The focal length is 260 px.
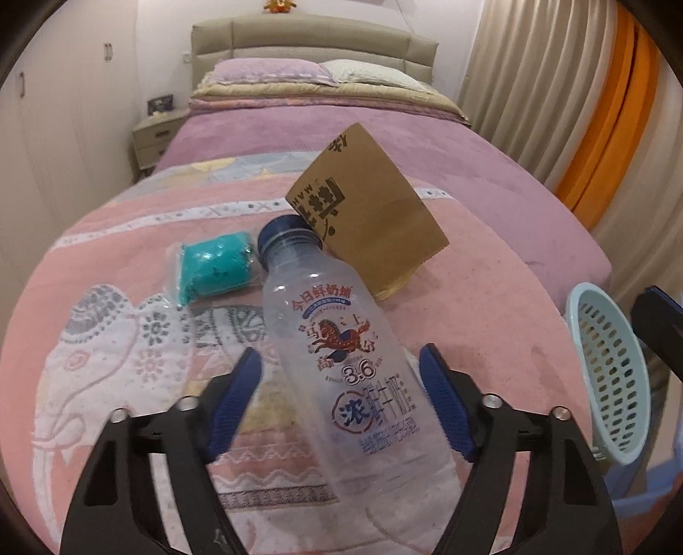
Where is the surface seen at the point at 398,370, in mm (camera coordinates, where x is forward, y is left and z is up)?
(100, -22, -35)

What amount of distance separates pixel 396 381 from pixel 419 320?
82mm

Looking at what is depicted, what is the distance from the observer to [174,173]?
0.818 ft

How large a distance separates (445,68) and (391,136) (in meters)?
1.77

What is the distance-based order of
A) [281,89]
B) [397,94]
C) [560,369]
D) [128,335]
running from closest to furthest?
1. [128,335]
2. [560,369]
3. [281,89]
4. [397,94]

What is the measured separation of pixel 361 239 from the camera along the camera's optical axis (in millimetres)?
136

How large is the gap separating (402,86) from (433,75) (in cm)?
97.1

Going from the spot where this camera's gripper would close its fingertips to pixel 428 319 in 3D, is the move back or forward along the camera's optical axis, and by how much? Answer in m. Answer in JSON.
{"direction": "forward", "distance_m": 0.043}

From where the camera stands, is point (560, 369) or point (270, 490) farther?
point (560, 369)

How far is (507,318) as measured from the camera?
0.596 ft

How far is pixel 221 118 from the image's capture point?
927 millimetres

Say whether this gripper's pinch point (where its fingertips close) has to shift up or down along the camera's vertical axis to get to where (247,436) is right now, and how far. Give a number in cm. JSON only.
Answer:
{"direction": "down", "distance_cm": 4.5}

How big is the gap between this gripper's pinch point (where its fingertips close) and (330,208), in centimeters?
7.5

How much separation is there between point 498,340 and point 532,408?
0.200ft

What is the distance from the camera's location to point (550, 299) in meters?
0.20

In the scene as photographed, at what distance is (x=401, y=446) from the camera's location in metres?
0.08

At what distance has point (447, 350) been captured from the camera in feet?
0.53

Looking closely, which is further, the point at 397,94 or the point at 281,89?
the point at 397,94

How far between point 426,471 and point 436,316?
0.11 m

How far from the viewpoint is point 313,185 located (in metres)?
0.13

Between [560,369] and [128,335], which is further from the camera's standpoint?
[560,369]

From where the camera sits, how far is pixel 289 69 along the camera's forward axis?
107.3cm

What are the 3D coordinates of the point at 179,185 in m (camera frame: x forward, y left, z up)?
(0.234, 0.179, 0.108)

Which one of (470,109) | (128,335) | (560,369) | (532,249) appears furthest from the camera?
(470,109)

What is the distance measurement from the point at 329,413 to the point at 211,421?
4.3 cm

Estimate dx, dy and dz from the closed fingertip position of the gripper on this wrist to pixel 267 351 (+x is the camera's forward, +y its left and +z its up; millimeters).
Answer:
(16, 44, -5)

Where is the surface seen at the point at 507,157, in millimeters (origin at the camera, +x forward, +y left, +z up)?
(1142, -932, 713)
